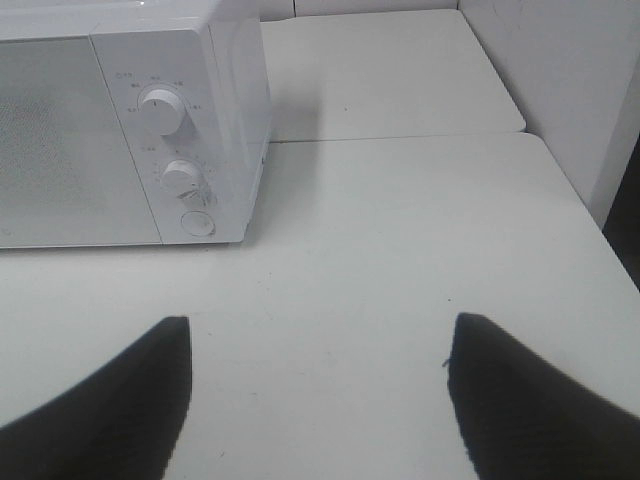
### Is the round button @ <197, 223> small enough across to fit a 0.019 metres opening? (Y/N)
N

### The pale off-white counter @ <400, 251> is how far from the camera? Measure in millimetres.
The depth is 553 millimetres.

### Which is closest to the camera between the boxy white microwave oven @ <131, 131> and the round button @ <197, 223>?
I'd say the boxy white microwave oven.

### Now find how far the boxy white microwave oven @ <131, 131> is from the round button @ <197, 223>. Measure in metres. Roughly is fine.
Around 0.12 metres, point to point.

